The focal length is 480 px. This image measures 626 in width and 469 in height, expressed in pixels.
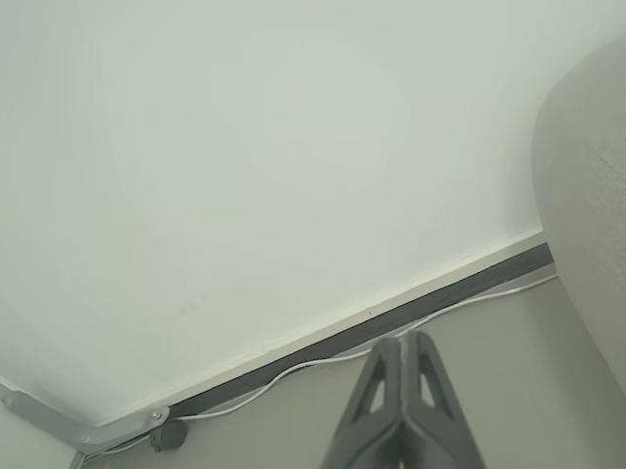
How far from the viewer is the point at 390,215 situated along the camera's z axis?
2.347 feet

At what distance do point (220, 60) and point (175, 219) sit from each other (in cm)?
23.7

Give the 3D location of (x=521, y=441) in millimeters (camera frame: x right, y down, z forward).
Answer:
(252, 252, 525)

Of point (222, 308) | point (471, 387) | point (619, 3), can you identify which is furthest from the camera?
point (222, 308)

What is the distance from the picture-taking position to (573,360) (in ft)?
1.869

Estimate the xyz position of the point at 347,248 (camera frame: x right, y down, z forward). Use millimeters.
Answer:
(53, 21, 751)

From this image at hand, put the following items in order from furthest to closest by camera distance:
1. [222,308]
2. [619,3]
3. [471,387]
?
[222,308] → [471,387] → [619,3]

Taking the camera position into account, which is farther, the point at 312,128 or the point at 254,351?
the point at 254,351

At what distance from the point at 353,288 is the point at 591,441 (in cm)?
43.0

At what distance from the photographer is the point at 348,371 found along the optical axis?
0.808 meters

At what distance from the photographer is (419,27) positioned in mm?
575

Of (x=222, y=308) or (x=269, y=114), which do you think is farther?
(x=222, y=308)

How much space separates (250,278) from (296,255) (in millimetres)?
88

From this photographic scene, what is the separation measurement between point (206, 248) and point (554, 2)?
0.567 m

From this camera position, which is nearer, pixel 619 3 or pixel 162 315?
pixel 619 3

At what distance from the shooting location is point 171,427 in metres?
0.923

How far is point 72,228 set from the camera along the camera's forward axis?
75.5 centimetres

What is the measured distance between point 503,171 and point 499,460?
0.397 meters

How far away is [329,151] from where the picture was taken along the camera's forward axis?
26.21 inches

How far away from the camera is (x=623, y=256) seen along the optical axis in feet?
0.915

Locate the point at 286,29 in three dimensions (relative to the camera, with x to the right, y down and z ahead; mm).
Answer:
(-27, -230, 589)

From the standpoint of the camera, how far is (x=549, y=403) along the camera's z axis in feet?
1.774

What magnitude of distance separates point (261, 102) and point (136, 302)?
403 millimetres
